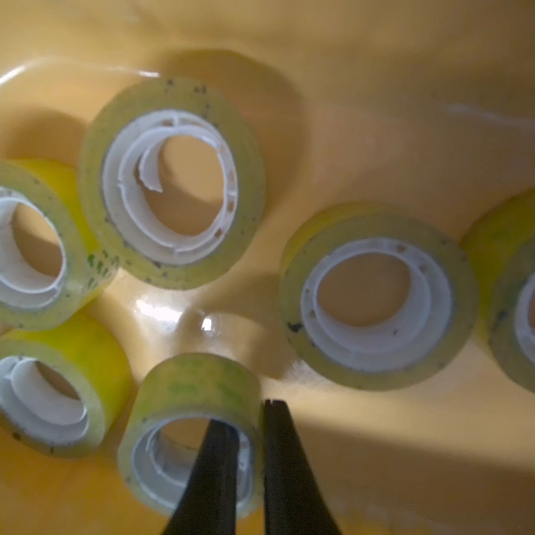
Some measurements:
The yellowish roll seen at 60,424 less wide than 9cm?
yes
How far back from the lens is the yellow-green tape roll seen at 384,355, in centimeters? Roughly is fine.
8cm
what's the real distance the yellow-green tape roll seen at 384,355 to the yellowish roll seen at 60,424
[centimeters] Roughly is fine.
11cm
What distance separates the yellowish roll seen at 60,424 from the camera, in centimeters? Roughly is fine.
11cm
